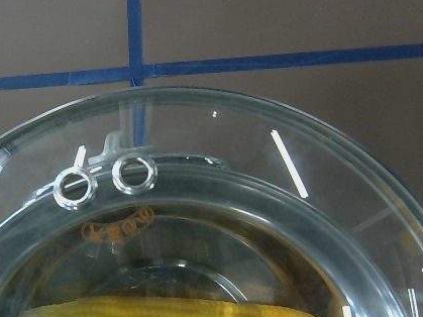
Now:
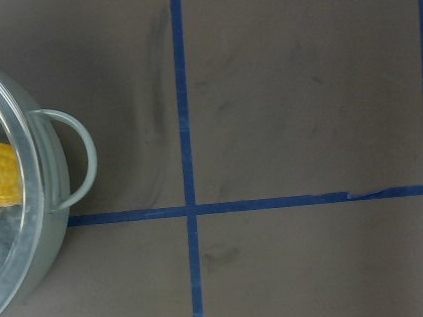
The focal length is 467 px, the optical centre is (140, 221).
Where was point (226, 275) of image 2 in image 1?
out of view
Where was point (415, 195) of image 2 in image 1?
out of view
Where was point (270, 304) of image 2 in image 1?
out of view
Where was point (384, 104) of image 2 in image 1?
out of view
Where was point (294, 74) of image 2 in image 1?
out of view
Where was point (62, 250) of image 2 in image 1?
out of view
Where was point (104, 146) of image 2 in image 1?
hidden
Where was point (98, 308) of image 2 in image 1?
out of view
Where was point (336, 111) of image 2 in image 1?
out of view
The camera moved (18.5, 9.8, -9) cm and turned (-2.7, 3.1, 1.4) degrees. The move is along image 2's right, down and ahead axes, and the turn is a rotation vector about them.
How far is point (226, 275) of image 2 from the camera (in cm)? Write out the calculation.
Match in image 1: out of view, so can't triangulate
Estimated depth ≈ 45.3 cm
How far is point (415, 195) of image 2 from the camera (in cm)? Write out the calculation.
Match in image 1: out of view, so can't triangulate
Estimated depth ≈ 45.1 cm
